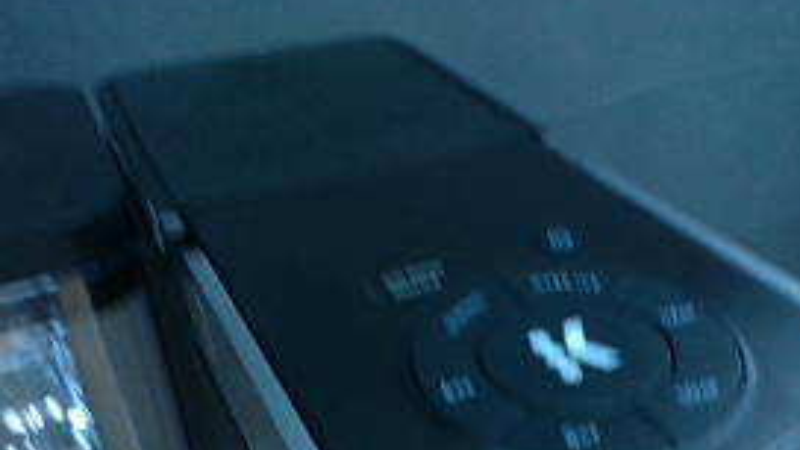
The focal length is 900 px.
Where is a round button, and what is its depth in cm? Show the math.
Pixel: (577, 363)
Endpoints: (480, 361), (669, 361)
Span in the image = 669 - 480 = 189 px
True span: about 3.7 cm
Distance = focal length * true span / span in the image = 900 * 3.7 / 189 = 17.6 cm
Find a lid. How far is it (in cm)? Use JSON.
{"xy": [63, 198], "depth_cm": 24.4}
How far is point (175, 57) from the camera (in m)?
0.47
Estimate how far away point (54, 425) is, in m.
0.23
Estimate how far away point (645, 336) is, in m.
0.18
